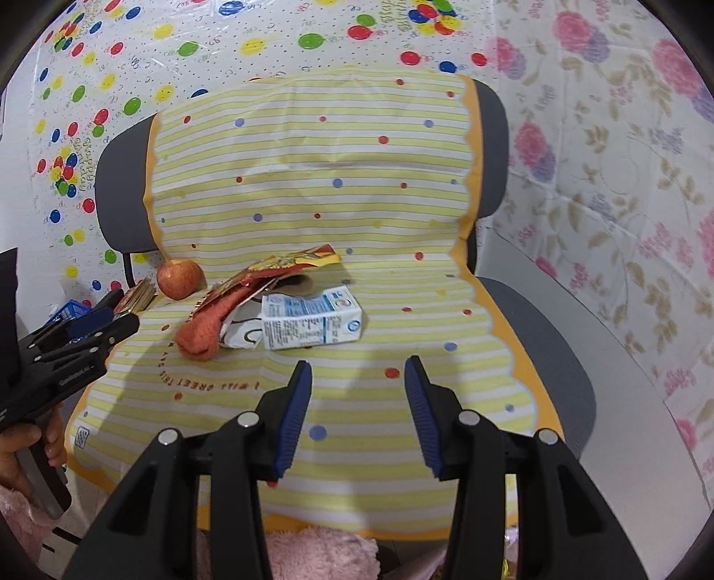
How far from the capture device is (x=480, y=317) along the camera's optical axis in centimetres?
33.1

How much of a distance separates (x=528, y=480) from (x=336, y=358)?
0.245 metres

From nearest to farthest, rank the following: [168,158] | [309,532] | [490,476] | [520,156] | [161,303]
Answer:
[490,476]
[309,532]
[168,158]
[161,303]
[520,156]

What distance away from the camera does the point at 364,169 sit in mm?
376

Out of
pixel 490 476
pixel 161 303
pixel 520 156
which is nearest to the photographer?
pixel 490 476

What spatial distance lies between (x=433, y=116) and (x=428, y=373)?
368 mm

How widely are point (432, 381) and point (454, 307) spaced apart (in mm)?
134

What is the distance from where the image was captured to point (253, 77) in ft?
1.305

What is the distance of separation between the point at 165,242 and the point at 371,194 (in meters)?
0.388

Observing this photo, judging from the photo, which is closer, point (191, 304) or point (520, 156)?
point (191, 304)

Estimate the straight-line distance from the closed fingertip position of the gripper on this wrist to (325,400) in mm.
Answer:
131

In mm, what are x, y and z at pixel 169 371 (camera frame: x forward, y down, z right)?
(260, 82, -217)

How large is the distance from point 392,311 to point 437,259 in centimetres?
16.7

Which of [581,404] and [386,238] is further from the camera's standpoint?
[386,238]

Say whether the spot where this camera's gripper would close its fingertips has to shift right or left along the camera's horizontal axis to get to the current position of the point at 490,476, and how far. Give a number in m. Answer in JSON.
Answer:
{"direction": "right", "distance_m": 0.032}

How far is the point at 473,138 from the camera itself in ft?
1.133

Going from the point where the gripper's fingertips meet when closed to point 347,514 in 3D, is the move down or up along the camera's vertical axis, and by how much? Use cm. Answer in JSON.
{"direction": "down", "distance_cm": 12.2}

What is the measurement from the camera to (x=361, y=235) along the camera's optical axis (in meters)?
0.440

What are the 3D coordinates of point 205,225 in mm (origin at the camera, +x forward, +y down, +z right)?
(400, -126, -252)

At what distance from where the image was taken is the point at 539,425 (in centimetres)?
19.4

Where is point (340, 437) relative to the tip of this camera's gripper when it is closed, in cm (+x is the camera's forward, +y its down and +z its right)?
(8.3, 7.8, -1.4)

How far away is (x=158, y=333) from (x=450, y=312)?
16.58 inches

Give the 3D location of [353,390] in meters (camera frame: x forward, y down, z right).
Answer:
(0.254, 0.085, -0.002)

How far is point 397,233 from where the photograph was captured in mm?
434

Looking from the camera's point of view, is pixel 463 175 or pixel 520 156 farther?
pixel 520 156

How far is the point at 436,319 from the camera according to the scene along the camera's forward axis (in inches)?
13.42

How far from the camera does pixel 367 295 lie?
395mm
